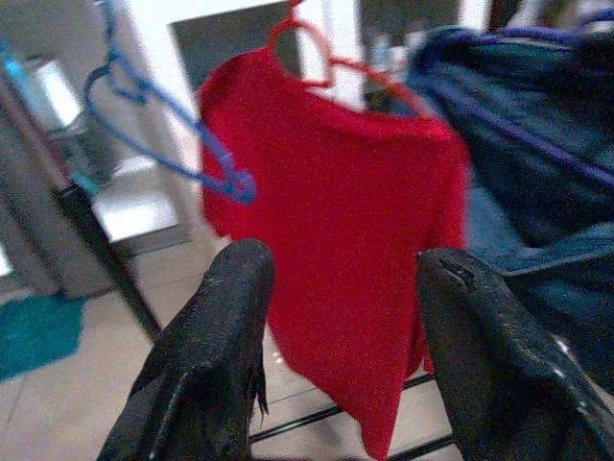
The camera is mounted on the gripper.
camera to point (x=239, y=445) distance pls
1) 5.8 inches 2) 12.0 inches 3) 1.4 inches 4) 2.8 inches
4)
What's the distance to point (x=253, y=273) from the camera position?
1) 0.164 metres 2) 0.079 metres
2)
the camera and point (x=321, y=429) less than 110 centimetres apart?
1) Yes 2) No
1)
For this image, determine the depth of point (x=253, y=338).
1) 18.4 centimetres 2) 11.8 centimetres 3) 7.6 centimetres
3)
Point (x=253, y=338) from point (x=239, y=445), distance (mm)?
20 millimetres
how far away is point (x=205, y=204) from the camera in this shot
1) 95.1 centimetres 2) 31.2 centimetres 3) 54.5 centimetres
3)
